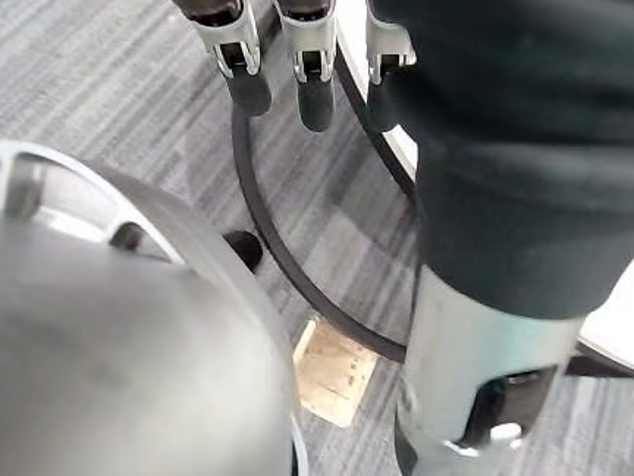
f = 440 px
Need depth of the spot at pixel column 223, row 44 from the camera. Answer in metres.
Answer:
0.145
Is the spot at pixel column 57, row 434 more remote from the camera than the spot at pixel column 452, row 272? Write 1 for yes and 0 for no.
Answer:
1
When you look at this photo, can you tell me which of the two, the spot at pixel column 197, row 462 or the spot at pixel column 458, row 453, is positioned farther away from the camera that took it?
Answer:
spot at pixel column 197, row 462
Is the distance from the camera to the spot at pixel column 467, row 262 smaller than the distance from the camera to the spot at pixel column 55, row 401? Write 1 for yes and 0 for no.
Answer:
1
